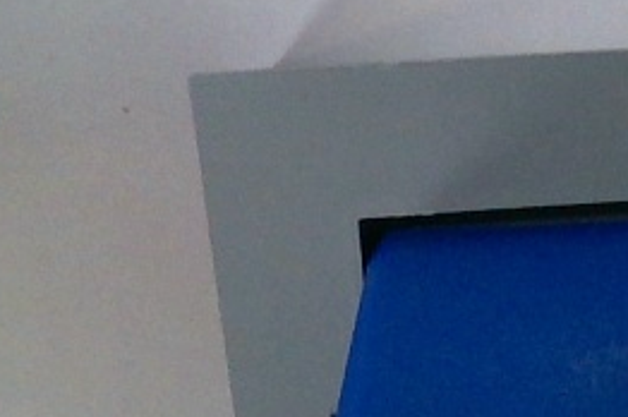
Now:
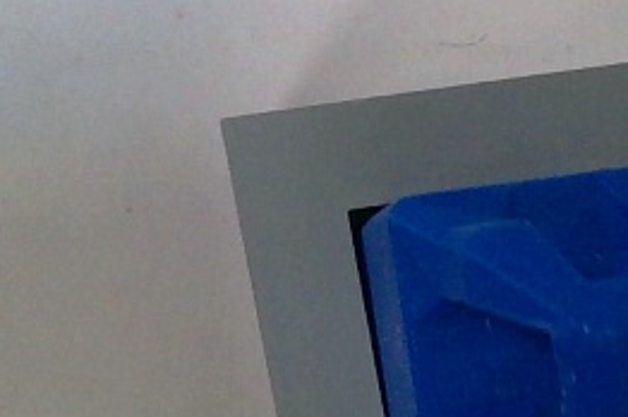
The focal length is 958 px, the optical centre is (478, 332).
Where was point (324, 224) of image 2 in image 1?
[323, 234]
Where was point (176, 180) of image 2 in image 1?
[185, 78]
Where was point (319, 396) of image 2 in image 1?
out of view
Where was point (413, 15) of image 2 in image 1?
out of view
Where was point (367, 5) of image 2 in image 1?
out of view
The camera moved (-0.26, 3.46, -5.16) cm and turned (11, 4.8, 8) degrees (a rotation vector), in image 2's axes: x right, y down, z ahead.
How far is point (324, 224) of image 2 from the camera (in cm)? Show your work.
Match in image 1: (323, 234)
Lens distortion: small
Corrected for the turn = (323, 234) rotated by (-11, -4.8, -8) degrees = (240, 447)
Disparity in y = 447 − 224 = 223 px
Pixels from centre = 447 − 332 = 115 px
Depth = (focal length × move down − pixels from centre × move ahead) / disparity = (958 × 3.46 − 115 × (-5.16)) / 223 = (3314.68 − (-593.4)) / 223 = 3908.08 / 223 = 17.5 cm
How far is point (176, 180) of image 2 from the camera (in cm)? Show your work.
Match in image 1: (185, 78)
Lens distortion: small
Corrected for the turn = (185, 78) rotated by (-11, -4.8, -8) degrees = (84, 311)
Disparity in y = 311 − 180 = 131 px
Pixels from centre = 311 − 332 = -21 px
Depth = (focal length × move down − pixels from centre × move ahead) / disparity = (958 × 3.46 − (-21) × (-5.16)) / 131 = (3314.68 − 108.36) / 131 = 3206.32 / 131 = 24.5 cm
